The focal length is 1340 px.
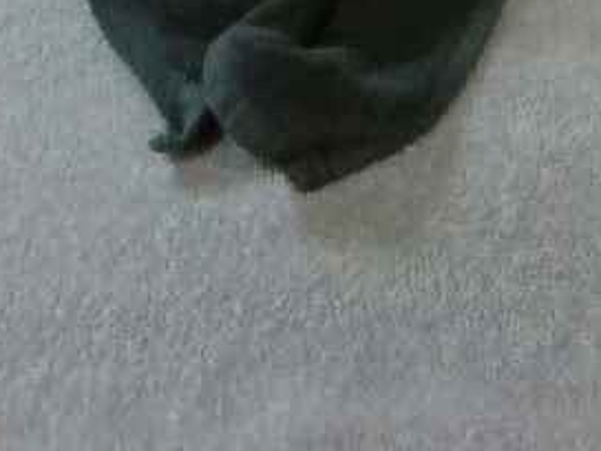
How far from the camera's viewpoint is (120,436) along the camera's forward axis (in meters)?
0.420

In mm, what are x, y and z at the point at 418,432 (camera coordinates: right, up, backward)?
(35, -61, -396)

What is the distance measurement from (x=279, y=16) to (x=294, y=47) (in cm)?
2.8

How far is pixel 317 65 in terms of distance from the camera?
478 mm

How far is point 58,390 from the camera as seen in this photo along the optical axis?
43.9 centimetres

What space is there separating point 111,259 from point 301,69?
94mm

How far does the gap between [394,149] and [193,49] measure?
0.094 metres

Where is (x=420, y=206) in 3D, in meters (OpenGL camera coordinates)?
(0.041, 0.007, -0.462)

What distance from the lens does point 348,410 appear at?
1.334 ft

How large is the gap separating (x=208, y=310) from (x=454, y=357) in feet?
0.285

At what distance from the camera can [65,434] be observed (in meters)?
0.425

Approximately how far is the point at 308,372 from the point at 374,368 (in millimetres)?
21

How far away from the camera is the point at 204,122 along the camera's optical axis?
51.2cm

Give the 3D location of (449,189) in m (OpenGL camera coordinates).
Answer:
(0.052, 0.013, -0.466)

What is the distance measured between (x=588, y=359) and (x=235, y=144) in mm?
169

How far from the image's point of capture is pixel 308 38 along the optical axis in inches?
19.78

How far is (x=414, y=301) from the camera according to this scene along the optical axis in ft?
1.418

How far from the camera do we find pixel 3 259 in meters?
0.489
